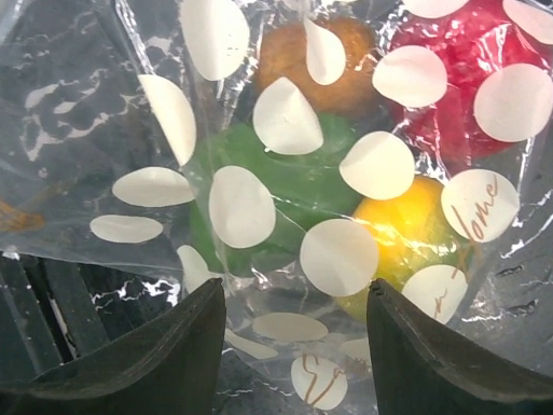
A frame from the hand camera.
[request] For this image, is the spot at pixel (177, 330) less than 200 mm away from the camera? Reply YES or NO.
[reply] YES
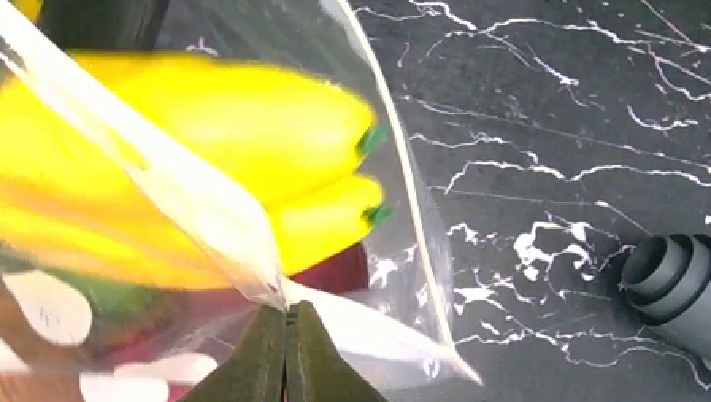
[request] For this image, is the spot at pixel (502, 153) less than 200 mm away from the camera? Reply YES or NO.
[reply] NO
